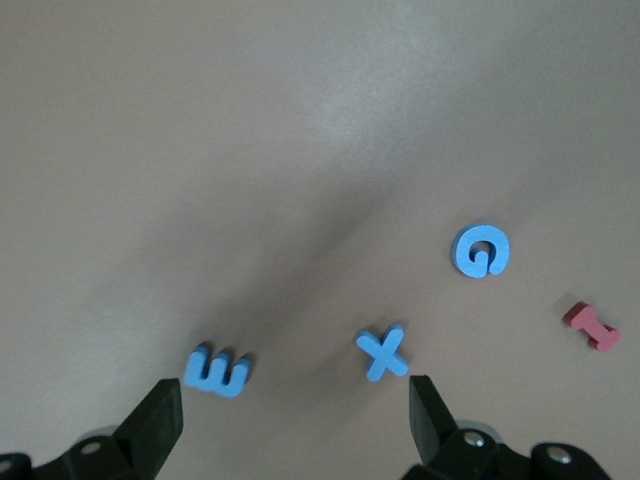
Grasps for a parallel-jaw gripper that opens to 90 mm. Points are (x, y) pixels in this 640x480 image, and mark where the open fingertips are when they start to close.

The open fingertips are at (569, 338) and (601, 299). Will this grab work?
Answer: Yes

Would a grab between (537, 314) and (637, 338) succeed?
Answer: Yes

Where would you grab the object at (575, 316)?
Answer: [[549, 311], [627, 337]]

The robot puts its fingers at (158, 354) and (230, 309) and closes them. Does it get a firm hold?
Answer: No

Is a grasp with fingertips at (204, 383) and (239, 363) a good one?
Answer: No

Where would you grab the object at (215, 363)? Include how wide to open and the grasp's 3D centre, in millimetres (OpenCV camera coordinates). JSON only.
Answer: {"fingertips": [[175, 340], [255, 400]], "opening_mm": 64, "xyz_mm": [-68, 83, 246]}

